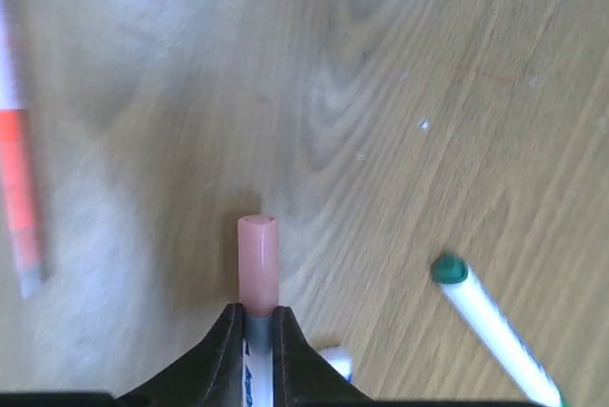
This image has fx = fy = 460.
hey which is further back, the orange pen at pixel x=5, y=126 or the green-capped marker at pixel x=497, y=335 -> The green-capped marker
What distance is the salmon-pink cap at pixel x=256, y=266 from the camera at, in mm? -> About 141 mm
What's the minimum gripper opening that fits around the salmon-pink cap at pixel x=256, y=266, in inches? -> About 0.5 in
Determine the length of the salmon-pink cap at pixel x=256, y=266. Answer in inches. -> About 1.3 in
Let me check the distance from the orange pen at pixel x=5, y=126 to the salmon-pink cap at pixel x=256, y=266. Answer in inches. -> About 3.2 in
